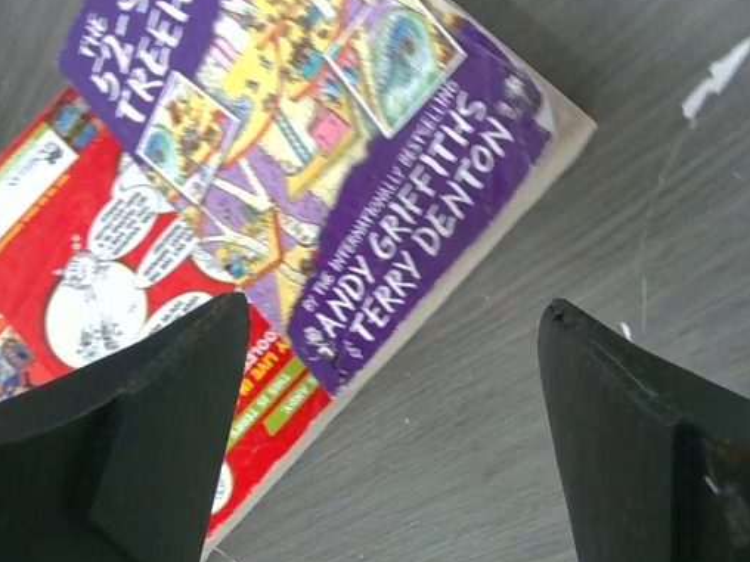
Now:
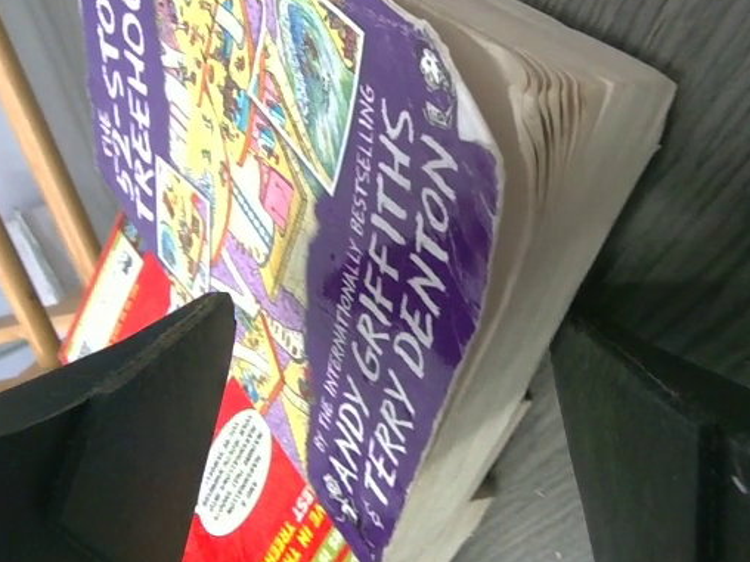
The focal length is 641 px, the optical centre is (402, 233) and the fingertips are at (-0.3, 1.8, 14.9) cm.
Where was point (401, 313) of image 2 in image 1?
[427, 216]
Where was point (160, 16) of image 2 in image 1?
out of view
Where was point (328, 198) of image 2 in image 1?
[384, 139]
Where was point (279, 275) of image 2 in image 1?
[310, 183]
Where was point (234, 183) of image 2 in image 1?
[279, 112]
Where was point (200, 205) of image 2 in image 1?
[223, 120]
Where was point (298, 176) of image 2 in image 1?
[358, 120]
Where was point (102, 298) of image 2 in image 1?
[11, 181]
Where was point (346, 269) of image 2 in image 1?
[383, 185]
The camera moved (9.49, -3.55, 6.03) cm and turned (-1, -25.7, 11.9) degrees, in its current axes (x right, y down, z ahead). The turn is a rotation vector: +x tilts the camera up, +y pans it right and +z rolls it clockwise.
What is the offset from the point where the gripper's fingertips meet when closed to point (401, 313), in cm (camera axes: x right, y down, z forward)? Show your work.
In image 1: (427, 216)
Lens distortion: small
Without the rotation = (427, 216) rotated by (1, 25.7, -11.9) degrees = (733, 164)
Parallax in x = 733 - 401 = 332 px
Pixels from centre = 733 - 402 = 331 px
Depth = (focal length * move right - pixels from centre * move ahead) / parallax = (641 * 9.49 - 331 * 6.03) / 332 = (6083.09 - 1995.93) / 332 = 4087.16 / 332 = 12.3 cm
Right of the camera = (x - centre x) * depth / focal length = (401 - 402) * 12.3 / 641 = 0.0 cm
Down from the camera = (y - centre y) * depth / focal length = (313 - 233) * 12.3 / 641 = 1.5 cm
Offset = (right, down, depth) - fingertips = (0.0, 1.5, 12.3) - (-0.3, 1.8, 14.9) = (0.3, -0.3, -2.6) cm
Between the fingers? no
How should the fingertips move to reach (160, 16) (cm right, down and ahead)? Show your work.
In image 1: out of view, so can't triangulate
Depth ~ 17.9 cm
Right of the camera = (x - centre x) * depth / focal length = (160 - 402) * 17.9 / 641 = -6.8 cm
Down from the camera = (y - centre y) * depth / focal length = (16 - 233) * 17.9 / 641 = -6.1 cm
Offset = (right, down, depth) - fingertips = (-6.8, -6.1, 17.9) - (-0.3, 1.8, 14.9) = (-6.5, -7.9, 3.0) cm
Between the fingers? no
